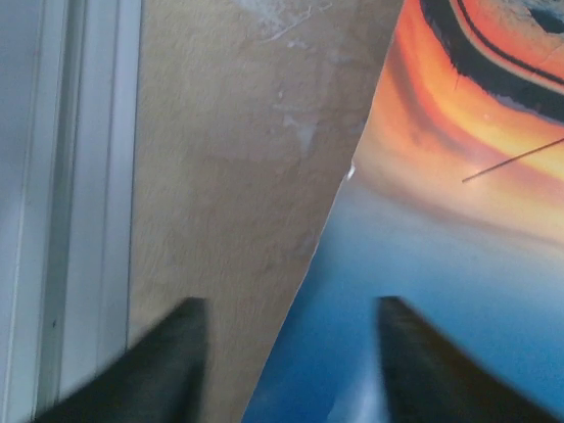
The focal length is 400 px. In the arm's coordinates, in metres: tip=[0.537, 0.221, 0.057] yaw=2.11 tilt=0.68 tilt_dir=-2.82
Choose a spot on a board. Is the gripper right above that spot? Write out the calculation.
Board: pixel (471, 214)
Where the gripper would land: (275, 306)
Error right in the image ≈ 0.073 m
Error up in the image ≈ 0.031 m
Image right, in the arm's axes = (cos(yaw), sin(yaw)) = (cos(2.11), sin(2.11)) = (-0.513, 0.858)
Image up, in the arm's axes = (-sin(yaw), cos(yaw)) = (-0.858, -0.513)
Move = error right · image right + error up · image up = 0.073 · (-0.513, 0.858) + 0.031 · (-0.858, -0.513) = (-0.064, 0.047) m
New position = tip + move = (0.537, 0.221) + (-0.064, 0.047) = (0.473, 0.268) m
Distance to move = √((-0.064)² + 0.047²) = 0.079 m
Lined up (within 0.02 m)? 0.079 ≥ 0.02, so no
